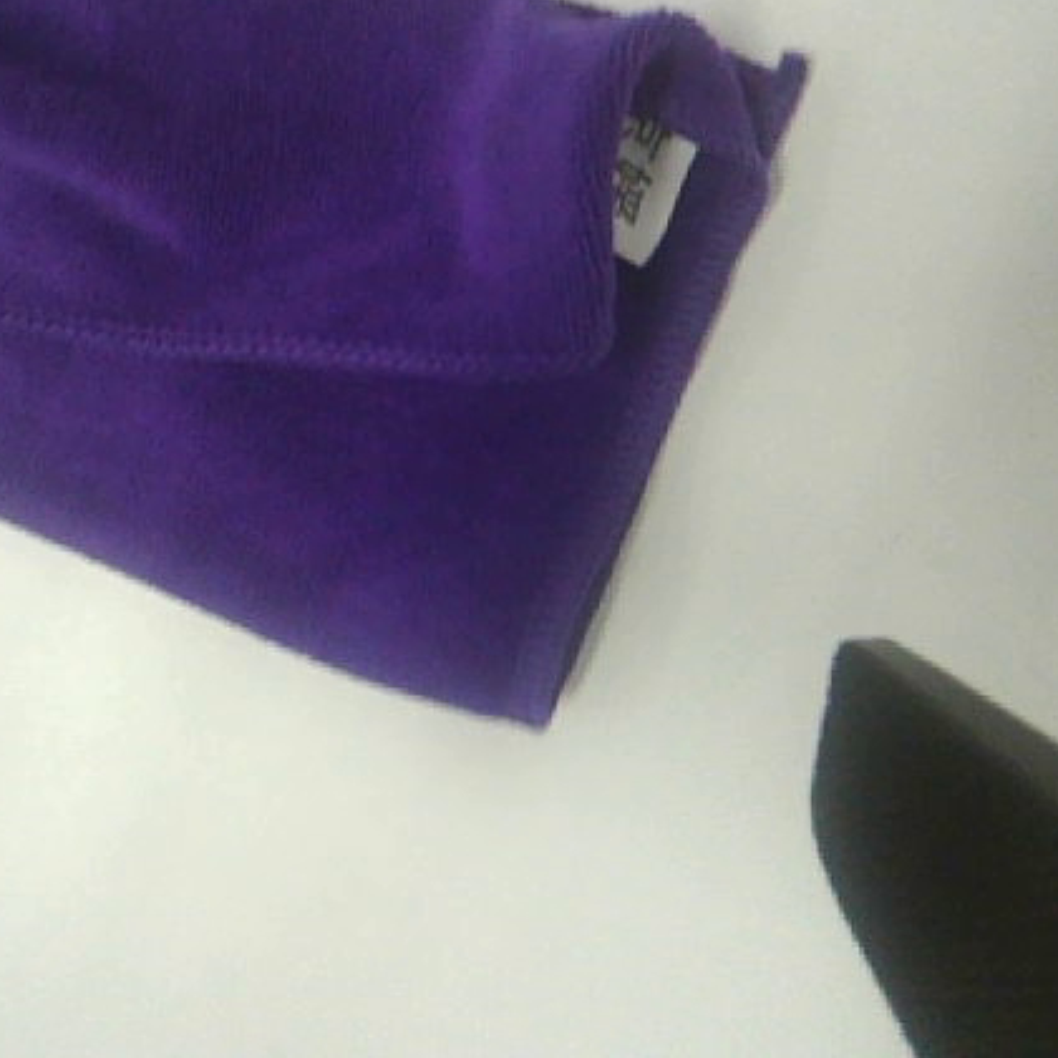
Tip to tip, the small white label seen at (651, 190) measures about 2 cm.
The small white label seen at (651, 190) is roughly 1 cm across.
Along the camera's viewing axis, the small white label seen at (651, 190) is 22 cm out.
